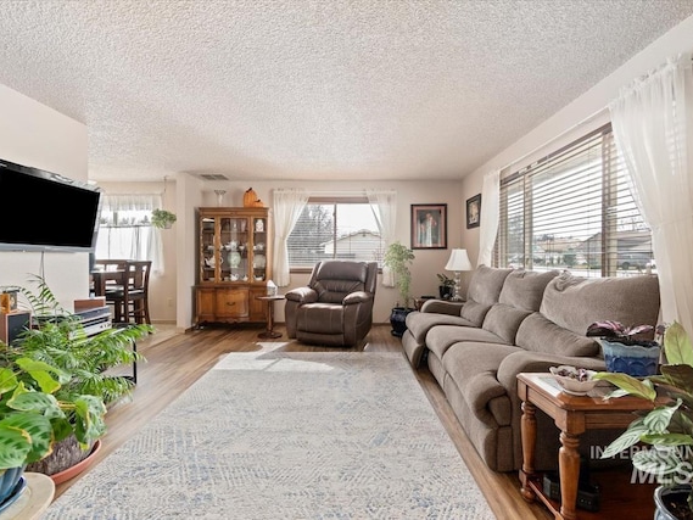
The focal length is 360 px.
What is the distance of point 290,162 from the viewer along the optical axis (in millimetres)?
4638

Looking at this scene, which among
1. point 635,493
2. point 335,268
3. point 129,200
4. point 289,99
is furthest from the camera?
point 129,200

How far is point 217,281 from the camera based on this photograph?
5.48 metres

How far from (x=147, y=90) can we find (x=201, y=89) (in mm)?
405

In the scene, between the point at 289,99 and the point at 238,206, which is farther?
the point at 238,206

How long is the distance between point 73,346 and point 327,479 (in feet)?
5.23

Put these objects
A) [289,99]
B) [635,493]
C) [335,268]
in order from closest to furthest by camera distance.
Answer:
1. [635,493]
2. [289,99]
3. [335,268]

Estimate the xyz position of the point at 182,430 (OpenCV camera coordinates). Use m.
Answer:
(-1.01, 1.05, 2.23)

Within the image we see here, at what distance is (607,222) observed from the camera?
2462 mm

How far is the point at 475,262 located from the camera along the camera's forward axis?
497cm

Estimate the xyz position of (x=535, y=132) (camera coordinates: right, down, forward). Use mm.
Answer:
(1792, -1213, 3395)

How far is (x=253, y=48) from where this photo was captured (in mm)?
2092

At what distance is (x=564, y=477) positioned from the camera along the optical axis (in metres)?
1.36

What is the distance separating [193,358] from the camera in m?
3.85

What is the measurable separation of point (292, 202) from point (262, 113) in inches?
102

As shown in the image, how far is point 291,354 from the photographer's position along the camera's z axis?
3.94m

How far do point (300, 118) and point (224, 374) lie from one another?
7.81 feet

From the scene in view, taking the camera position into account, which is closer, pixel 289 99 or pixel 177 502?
pixel 177 502

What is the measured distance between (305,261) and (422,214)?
6.53 ft

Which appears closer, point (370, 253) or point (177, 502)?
point (177, 502)

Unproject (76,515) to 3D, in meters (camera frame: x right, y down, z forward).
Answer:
(-1.13, 1.07, 1.52)

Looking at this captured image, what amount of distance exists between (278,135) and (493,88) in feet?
6.63

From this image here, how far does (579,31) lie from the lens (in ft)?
6.29
